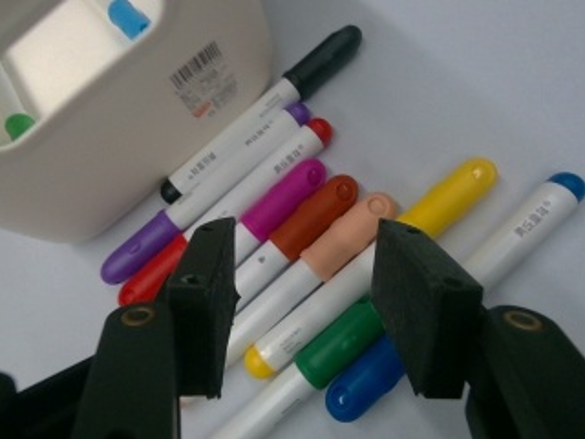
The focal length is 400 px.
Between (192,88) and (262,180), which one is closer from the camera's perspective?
(192,88)

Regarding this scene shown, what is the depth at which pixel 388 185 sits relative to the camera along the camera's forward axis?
7.44 inches

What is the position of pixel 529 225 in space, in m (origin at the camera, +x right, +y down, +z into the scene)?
(0.091, 0.002, 0.159)

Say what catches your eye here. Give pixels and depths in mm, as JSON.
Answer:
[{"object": "peach-capped marker", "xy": [346, 235], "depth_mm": 172}]

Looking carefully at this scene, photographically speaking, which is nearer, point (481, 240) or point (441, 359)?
point (441, 359)

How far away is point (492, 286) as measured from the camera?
0.532ft

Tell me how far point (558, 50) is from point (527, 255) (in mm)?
100

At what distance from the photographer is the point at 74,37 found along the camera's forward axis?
26.3 cm

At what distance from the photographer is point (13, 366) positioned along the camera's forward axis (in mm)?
201

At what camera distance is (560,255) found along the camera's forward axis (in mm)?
166

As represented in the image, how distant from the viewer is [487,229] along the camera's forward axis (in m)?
0.17

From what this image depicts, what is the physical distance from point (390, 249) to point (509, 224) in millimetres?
92

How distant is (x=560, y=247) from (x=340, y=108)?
0.377ft

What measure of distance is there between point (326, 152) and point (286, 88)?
39 millimetres

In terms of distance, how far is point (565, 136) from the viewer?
17.9 centimetres

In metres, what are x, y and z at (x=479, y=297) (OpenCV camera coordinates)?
(0.033, 0.014, 0.072)

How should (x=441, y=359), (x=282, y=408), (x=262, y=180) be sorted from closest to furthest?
(x=441, y=359), (x=282, y=408), (x=262, y=180)

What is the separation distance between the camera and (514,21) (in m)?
0.20
